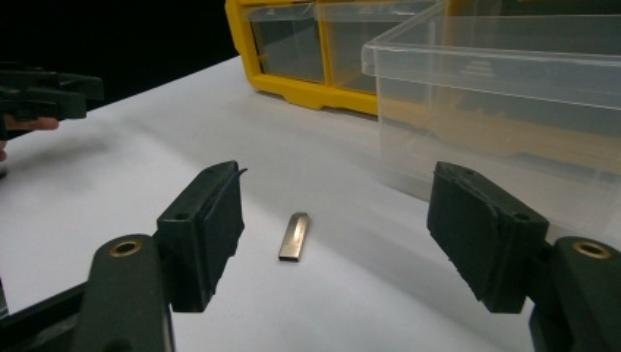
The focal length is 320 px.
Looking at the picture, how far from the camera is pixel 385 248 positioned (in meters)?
0.182

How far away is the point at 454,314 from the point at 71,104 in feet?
1.061

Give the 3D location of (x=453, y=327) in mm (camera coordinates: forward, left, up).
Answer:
(141, -65, -67)

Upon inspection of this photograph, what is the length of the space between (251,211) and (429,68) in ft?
0.480

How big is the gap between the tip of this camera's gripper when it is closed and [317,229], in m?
0.094

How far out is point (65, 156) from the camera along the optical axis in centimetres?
33.7

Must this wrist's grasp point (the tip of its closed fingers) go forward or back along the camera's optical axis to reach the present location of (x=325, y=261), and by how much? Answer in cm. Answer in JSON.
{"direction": "forward", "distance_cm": 6.9}

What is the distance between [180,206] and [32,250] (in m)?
0.224

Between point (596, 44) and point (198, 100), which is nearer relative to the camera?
point (596, 44)

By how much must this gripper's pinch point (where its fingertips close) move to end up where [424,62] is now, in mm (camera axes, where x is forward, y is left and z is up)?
(28, -42, 59)

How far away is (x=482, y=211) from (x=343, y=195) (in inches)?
5.80

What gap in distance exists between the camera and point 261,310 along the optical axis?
161mm

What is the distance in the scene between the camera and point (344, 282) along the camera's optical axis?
0.551 ft

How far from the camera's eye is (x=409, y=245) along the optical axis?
18.2cm

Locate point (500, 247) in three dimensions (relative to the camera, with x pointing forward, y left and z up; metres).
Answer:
(0.075, -0.045, -0.017)

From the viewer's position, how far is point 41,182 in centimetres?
29.8

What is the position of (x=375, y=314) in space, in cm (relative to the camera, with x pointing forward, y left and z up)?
(15.1, -3.2, -6.6)

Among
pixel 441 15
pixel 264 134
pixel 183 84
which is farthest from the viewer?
pixel 183 84

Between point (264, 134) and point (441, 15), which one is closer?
point (441, 15)

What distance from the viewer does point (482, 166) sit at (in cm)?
16.0

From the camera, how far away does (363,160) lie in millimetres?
258

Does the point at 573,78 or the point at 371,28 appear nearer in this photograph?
the point at 573,78

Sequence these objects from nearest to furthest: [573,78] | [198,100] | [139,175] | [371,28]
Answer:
[573,78] < [371,28] < [139,175] < [198,100]

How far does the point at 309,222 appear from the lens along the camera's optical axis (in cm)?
20.9

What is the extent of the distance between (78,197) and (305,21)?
10.26 inches

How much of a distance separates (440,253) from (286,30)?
27.2cm

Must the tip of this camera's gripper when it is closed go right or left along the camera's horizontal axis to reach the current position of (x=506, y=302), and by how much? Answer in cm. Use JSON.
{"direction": "right", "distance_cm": 3.9}
